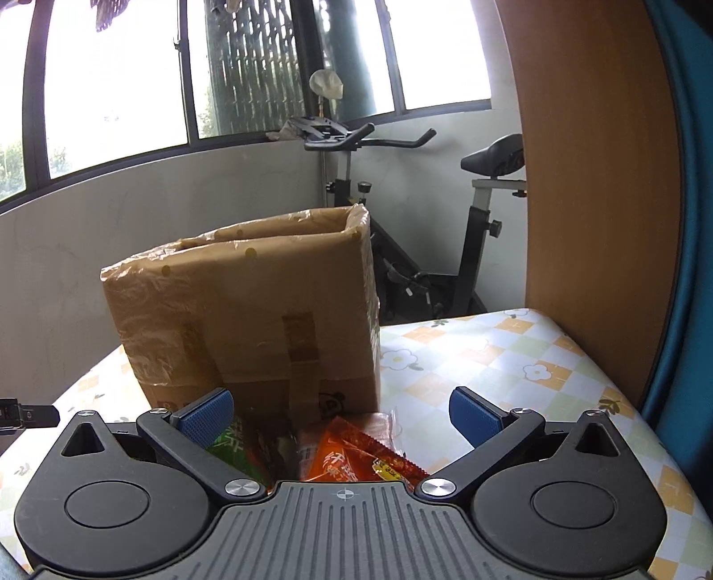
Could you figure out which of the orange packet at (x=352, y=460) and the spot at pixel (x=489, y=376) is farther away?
The spot at pixel (x=489, y=376).
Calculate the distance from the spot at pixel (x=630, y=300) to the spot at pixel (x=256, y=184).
Around 141.7cm.
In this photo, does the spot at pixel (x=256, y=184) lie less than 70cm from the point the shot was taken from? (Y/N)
N.
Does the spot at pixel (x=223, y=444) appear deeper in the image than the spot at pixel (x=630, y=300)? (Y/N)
N.
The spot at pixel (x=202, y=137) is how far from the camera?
Around 129.1cm.
